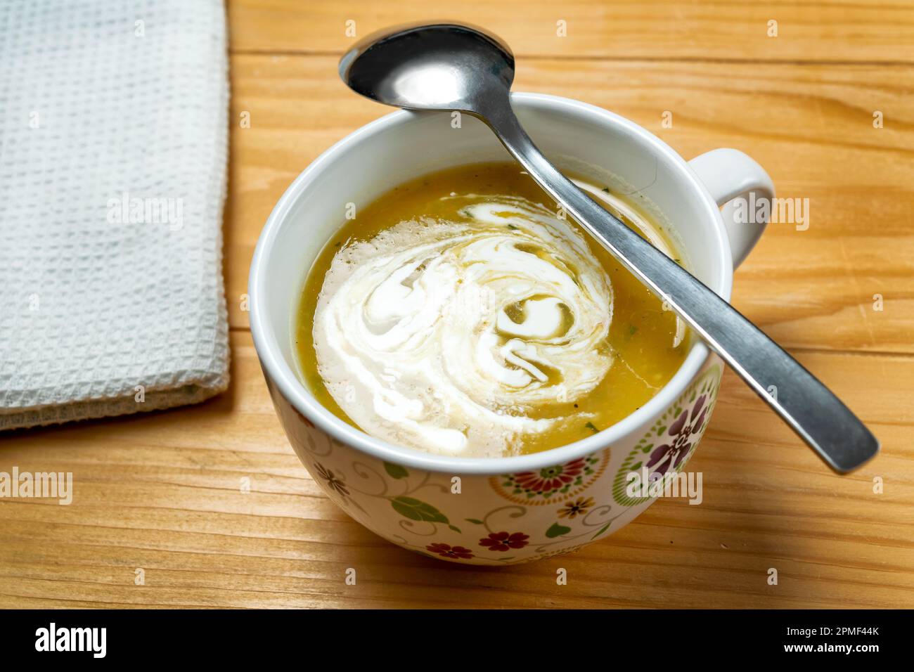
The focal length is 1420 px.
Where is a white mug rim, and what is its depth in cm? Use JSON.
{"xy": [471, 462], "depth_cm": 31.2}
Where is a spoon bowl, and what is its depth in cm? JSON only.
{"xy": [430, 67], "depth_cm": 39.1}
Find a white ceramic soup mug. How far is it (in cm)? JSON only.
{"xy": [526, 481], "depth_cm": 31.4}
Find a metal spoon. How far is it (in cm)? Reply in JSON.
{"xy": [486, 97], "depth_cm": 38.0}
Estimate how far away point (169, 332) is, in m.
0.41
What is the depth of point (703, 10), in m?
0.49
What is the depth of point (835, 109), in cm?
46.3
